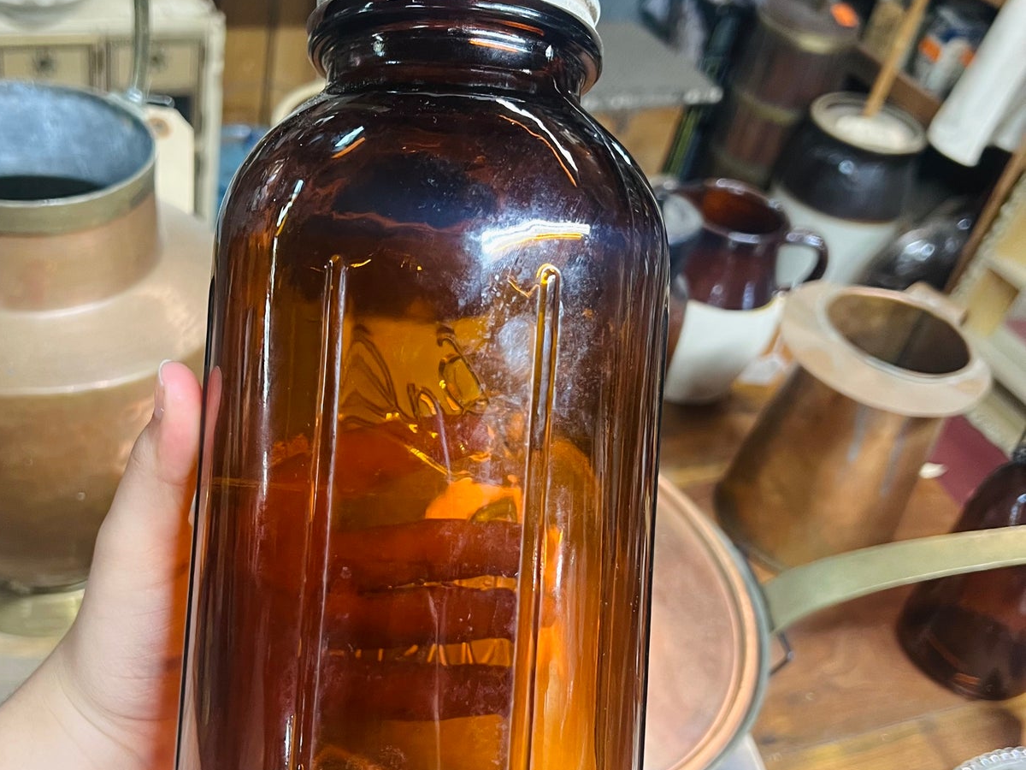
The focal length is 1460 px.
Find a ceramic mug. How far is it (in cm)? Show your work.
Pixel: (734, 287)
Endpoints: (702, 400), (757, 191)
Apparent size = sqrt((757 - 702)**2 + (400 - 191)**2) = 216 px
True size ~ 12.8 cm
Distance = focal length * true size / apparent size = 1460 * 12.8 / 216 = 86.5 cm
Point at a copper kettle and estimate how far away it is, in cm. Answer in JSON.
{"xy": [8, 298], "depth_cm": 59.2}
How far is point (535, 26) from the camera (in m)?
0.445
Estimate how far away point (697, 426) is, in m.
0.897
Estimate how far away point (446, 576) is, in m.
0.443
